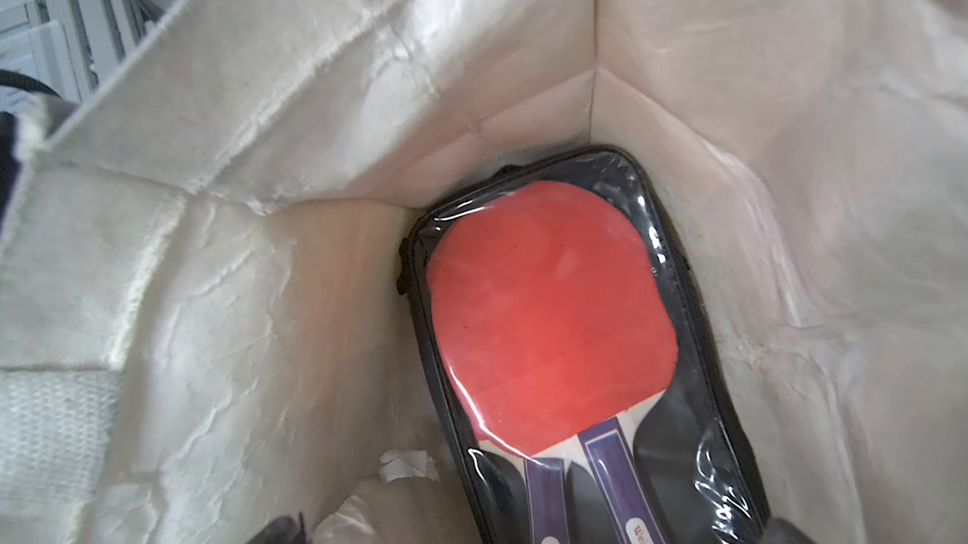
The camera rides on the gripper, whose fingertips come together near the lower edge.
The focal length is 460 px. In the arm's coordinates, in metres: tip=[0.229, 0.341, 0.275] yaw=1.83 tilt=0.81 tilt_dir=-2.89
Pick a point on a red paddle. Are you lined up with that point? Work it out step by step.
Red paddle: pixel (556, 337)
Spot straight below the gripper: (524, 480)
Offset right in the picture ≈ 0.020 m
Offset up in the picture ≈ 0.084 m
Picture right, in the arm's axes = (cos(yaw), sin(yaw)) = (cos(1.83), sin(1.83)) = (-0.256, 0.967)
Picture up, in the arm's axes = (-sin(yaw), cos(yaw)) = (-0.967, -0.256)
Move = offset right × picture right + offset up × picture up = 0.020 × (-0.256, 0.967) + 0.084 × (-0.967, -0.256) = (-0.086, -0.002) m
Target = tip + move = (0.229, 0.341) + (-0.086, -0.002) = (0.143, 0.339) m
Distance to move = √((-0.086)² + (-0.002)²) = 0.086 m
Lined up (within 0.02 m)? 0.086 ≥ 0.02, so no
